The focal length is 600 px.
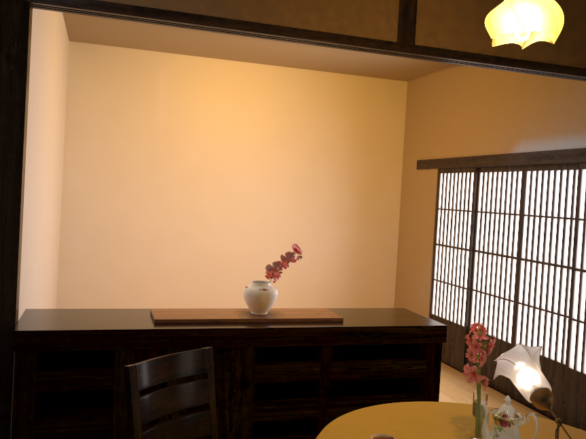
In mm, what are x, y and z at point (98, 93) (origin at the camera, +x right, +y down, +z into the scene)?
(-2001, -1290, 6123)

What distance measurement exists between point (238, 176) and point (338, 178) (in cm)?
118

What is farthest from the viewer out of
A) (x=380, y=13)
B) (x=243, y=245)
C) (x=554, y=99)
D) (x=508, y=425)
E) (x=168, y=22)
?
(x=243, y=245)

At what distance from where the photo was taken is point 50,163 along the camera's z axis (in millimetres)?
4575

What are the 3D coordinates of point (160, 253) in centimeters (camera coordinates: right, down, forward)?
(-141, 36, 641)

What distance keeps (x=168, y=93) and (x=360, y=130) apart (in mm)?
2241

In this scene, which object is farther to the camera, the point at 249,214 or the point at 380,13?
the point at 249,214

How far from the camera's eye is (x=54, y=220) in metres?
5.29

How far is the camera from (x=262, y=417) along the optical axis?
9.96 ft

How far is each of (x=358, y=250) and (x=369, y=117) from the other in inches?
61.8

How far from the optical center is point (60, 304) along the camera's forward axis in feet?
20.1

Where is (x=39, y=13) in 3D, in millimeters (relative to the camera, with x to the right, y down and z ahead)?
(-1437, -1171, 3368)

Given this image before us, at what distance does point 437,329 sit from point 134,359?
1.60 metres

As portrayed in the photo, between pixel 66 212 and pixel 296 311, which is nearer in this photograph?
pixel 296 311

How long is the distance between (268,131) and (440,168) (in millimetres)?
1912

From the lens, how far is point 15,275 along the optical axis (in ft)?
8.94

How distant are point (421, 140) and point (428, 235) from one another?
1093mm

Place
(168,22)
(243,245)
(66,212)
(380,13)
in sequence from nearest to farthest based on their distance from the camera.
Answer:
(168,22), (380,13), (66,212), (243,245)

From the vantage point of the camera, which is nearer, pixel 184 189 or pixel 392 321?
pixel 392 321

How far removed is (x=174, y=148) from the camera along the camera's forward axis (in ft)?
21.0

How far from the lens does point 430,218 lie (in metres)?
6.58

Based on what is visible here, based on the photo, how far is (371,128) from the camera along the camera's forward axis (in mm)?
7075

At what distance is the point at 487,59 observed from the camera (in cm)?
341
